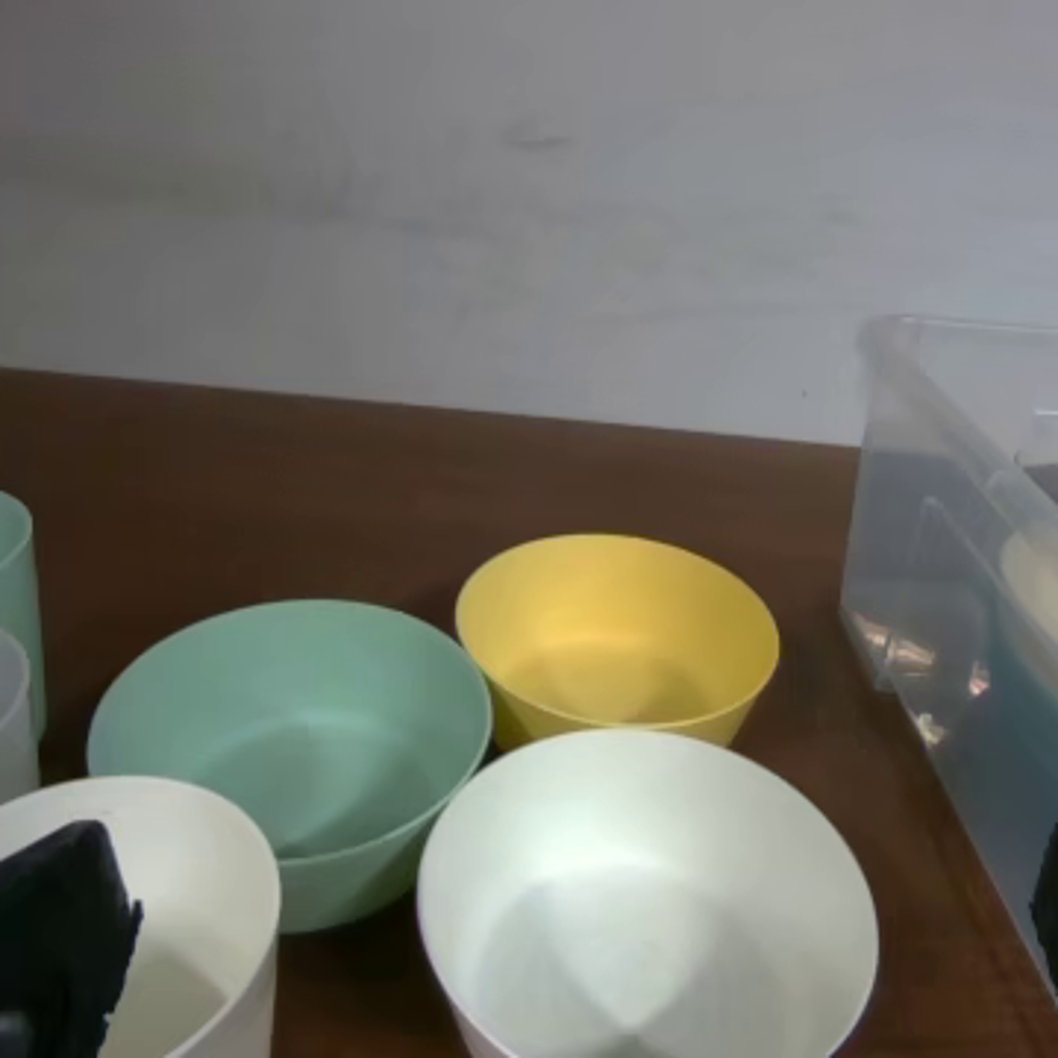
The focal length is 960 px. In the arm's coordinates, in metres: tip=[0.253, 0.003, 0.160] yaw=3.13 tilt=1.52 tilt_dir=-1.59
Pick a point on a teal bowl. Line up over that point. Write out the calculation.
Teal bowl: at (307, 706)
Going straight down, the gripper lands: below the image
Offset right in the image ≈ -0.088 m
Offset up in the image ≈ 0.206 m
Image right, in the arm's axes = (cos(yaw), sin(yaw)) = (cos(3.13), sin(3.13)) = (-1.000, 0.012)
Image up, in the arm's axes = (-sin(yaw), cos(yaw)) = (-0.012, -1.000)
Move = offset right · image right + offset up · image up = -0.088 · (-1.000, 0.012) + 0.206 · (-0.012, -1.000) = (0.086, -0.207) m
Goal = tip + move = (0.253, 0.003) + (0.086, -0.207) = (0.339, -0.204) m
Distance to move = √(0.086² + (-0.207)²) = 0.224 m
Lined up already (within 0.02 m)? 0.224 ≥ 0.02, so no
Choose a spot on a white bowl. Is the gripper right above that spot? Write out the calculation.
White bowl: at (653, 921)
Going straight down, the gripper lands: below the image
Offset right in the image ≈ 0.036 m
Offset up in the image ≈ 0.127 m
Image right, in the arm's axes = (cos(yaw), sin(yaw)) = (cos(3.13), sin(3.13)) = (-1.000, 0.012)
Image up, in the arm's axes = (-sin(yaw), cos(yaw)) = (-0.012, -1.000)
Move = offset right · image right + offset up · image up = 0.036 · (-1.000, 0.012) + 0.127 · (-0.012, -1.000) = (-0.038, -0.127) m
Goal = tip + move = (0.253, 0.003) + (-0.038, -0.127) = (0.215, -0.124) m
Distance to move = √((-0.038)² + (-0.127)²) = 0.133 m
Lined up (within 0.02 m)? 0.133 ≥ 0.02, so no
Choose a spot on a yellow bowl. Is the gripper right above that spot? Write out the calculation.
Yellow bowl: at (621, 636)
Going straight down, the gripper lands: below the image
Offset right in the image ≈ 0.029 m
Offset up in the image ≈ 0.269 m
Image right, in the arm's axes = (cos(yaw), sin(yaw)) = (cos(3.13), sin(3.13)) = (-1.000, 0.012)
Image up, in the arm's axes = (-sin(yaw), cos(yaw)) = (-0.012, -1.000)
Move = offset right · image right + offset up · image up = 0.029 · (-1.000, 0.012) + 0.269 · (-0.012, -1.000) = (-0.032, -0.269) m
Goal = tip + move = (0.253, 0.003) + (-0.032, -0.269) = (0.221, -0.266) m
Distance to move = √((-0.032)² + (-0.269)²) = 0.271 m
Lined up (within 0.02 m)? 0.271 ≥ 0.02, so no
